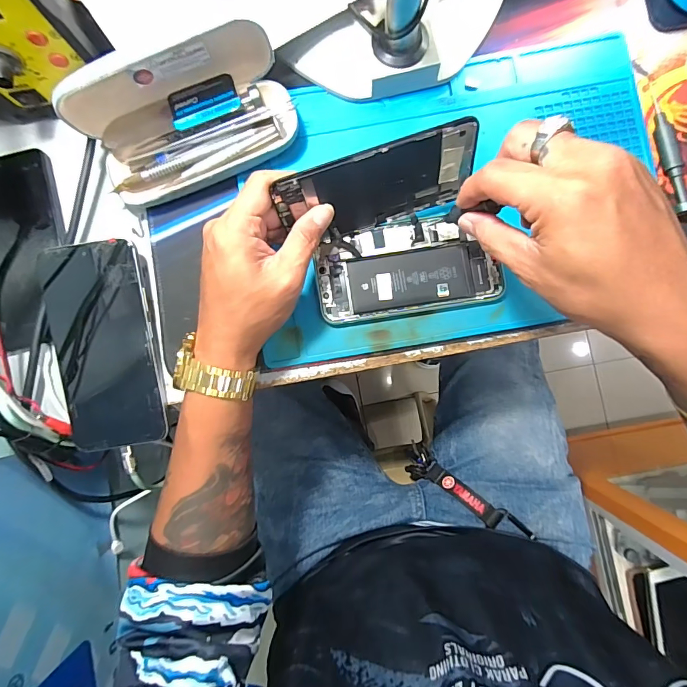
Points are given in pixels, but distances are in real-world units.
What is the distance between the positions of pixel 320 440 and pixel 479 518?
21.2 cm

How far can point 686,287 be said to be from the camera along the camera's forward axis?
0.187 metres

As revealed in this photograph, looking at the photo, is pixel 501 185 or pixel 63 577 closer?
pixel 501 185

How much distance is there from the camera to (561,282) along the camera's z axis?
0.202 metres

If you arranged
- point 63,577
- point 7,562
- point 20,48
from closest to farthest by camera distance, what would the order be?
1. point 20,48
2. point 7,562
3. point 63,577

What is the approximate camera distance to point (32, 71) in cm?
30.1

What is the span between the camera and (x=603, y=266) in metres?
0.186

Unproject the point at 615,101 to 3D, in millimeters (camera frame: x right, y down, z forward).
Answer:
(227, -202, 324)

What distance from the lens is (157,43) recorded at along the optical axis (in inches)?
11.16

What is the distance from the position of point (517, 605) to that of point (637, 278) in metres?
0.283

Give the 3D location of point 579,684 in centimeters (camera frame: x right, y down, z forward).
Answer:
(14.9, 21.4, 25.5)

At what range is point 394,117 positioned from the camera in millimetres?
330

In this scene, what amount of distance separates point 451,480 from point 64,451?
40.7 centimetres

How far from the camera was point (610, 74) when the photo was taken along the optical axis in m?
0.324

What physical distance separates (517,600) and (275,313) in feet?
1.006

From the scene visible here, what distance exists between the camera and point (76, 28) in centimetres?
27.7

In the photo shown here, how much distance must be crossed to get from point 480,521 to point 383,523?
4.28 inches

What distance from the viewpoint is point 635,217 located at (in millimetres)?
181

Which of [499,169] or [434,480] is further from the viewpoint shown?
[434,480]

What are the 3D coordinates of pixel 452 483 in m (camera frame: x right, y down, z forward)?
(0.132, 0.169, 0.484)

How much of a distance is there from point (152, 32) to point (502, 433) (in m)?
0.500

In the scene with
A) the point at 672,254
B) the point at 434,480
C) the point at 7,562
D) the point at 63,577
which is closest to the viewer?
the point at 672,254

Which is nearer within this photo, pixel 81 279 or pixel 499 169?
pixel 499 169
